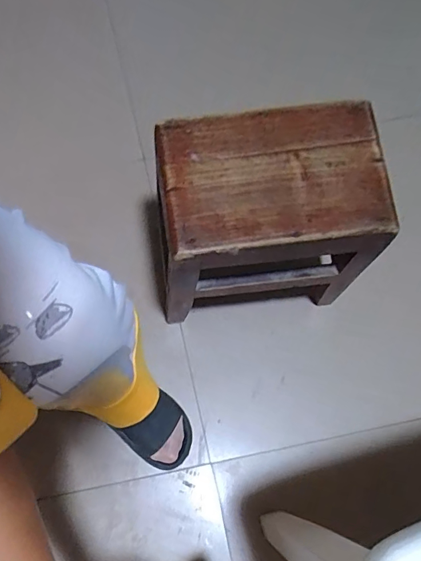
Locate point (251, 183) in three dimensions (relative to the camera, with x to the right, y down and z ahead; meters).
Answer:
(0.051, -0.116, 0.617)

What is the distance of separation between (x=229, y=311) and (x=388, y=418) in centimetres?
33.9

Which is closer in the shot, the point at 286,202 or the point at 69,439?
the point at 286,202

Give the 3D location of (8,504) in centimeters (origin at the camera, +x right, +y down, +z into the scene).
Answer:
(-15.6, 17.2, 30.4)

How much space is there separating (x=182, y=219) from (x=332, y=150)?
0.719 ft

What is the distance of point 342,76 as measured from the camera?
573 millimetres

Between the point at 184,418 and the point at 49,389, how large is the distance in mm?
485

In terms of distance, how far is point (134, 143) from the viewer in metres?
0.900

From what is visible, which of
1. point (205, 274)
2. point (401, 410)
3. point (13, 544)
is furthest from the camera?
point (401, 410)

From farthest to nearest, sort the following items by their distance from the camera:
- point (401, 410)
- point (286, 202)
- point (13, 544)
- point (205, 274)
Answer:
point (401, 410) → point (205, 274) → point (286, 202) → point (13, 544)

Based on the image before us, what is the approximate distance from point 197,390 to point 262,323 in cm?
16.8

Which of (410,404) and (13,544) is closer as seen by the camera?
(13,544)

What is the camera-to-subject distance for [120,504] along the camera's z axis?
67.0 cm

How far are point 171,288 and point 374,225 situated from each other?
294mm

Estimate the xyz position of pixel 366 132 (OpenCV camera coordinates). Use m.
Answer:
(0.203, -0.182, 0.653)

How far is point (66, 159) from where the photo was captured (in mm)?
844

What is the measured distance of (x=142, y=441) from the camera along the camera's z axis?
672 millimetres

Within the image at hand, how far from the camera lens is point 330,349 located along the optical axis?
781 millimetres

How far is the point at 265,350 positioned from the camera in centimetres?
78.1

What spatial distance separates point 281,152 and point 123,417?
428 mm

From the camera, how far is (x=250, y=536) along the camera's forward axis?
668 millimetres

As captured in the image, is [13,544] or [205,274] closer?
[13,544]

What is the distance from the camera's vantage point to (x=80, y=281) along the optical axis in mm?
305
